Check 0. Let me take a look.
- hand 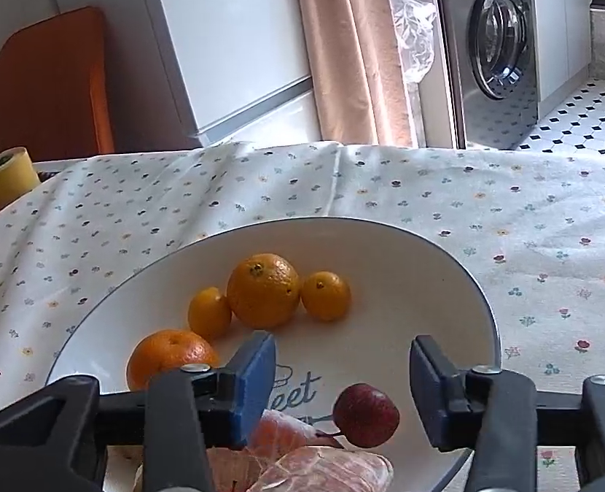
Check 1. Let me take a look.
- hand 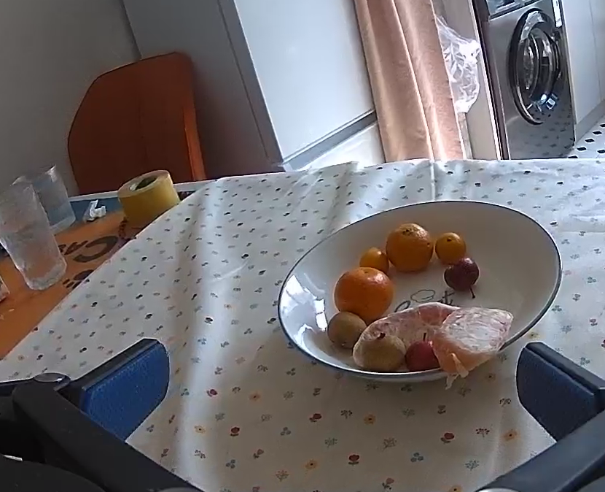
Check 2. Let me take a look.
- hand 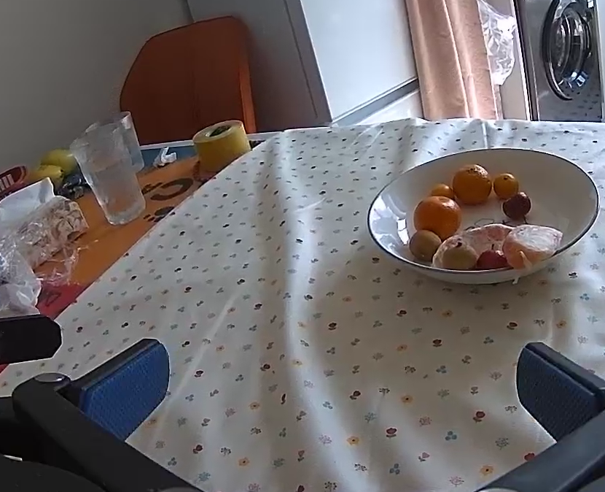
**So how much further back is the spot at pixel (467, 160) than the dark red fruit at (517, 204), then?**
~72 mm

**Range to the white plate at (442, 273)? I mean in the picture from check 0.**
~249 mm

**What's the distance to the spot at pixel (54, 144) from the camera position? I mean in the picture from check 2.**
~1412 mm

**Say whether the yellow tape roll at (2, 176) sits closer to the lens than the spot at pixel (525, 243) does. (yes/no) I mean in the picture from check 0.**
no

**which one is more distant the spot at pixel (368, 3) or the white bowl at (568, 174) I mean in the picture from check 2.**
the spot at pixel (368, 3)

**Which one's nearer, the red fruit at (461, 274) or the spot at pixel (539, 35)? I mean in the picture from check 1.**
the red fruit at (461, 274)

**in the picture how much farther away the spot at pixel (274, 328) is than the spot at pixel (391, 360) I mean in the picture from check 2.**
~69 mm

